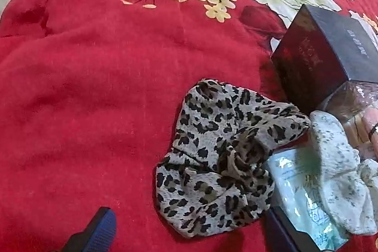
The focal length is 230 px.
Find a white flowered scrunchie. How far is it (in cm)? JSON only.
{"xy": [348, 170], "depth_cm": 11.6}
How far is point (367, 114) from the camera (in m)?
0.16
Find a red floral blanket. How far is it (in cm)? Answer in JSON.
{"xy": [74, 110], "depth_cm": 13.6}
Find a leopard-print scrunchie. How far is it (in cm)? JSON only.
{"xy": [216, 159], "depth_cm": 13.4}
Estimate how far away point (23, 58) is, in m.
0.14
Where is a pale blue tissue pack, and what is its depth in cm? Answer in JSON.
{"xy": [299, 190], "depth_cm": 12.4}
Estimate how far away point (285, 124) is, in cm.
11.5
